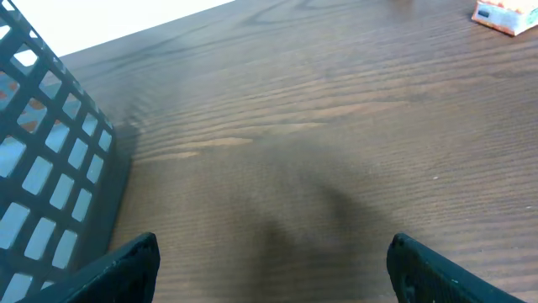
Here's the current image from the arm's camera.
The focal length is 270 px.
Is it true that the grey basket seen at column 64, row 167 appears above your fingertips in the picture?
Yes.
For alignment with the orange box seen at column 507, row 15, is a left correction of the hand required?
no
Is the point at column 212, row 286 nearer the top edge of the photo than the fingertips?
No.
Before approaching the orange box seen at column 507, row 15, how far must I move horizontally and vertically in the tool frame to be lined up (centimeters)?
The sideways and vertical offset from the gripper's axis to the orange box seen at column 507, row 15 is 24.3 cm to the right and 7.6 cm up.
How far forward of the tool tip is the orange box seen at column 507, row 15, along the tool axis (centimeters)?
That'd be 24.0 cm.
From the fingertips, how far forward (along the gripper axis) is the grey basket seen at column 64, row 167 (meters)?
About 0.109 m.
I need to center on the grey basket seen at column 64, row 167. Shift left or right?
From what I can see, left.
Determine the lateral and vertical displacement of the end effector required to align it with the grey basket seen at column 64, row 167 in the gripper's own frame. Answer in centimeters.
Shift 15.7 cm to the left and 2.9 cm down.
